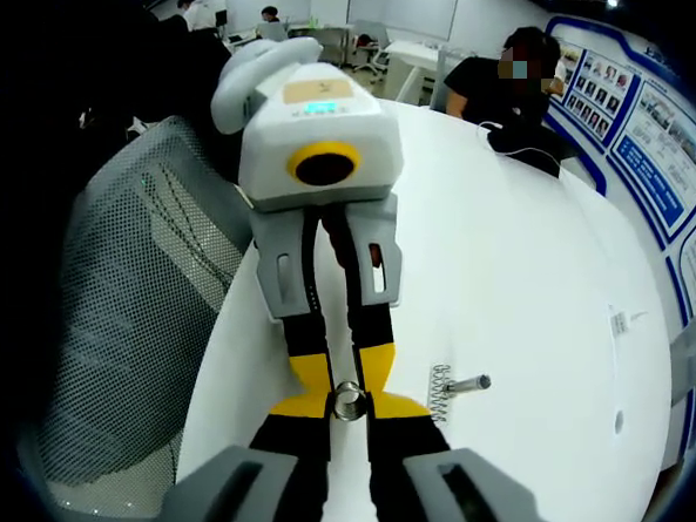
Q: What is the distance between the camera and the spot at pixel column 143, row 218, in m?
A: 0.159
Q: Judging by depth only, is the spot at pixel column 427, row 305 nearer to the viewer than the spot at pixel column 448, row 461?
A: no
Q: distance from camera to the spot at pixel column 217, row 250, in m?
A: 0.239
Q: If I'm looking through this camera, how far away is the spot at pixel column 554, row 333, in m?
A: 0.220
Q: what is distance of the spot at pixel column 308, row 303 to the camera
Give it in m.
A: 0.127
Q: Find the real distance, not the image one, between the spot at pixel column 217, row 250 and the spot at pixel column 427, row 305. Give it in m.
A: 0.225
Q: Determine whether the spot at pixel column 350, row 120 is located at a distance greater than 0.1m from the camera.
A: no
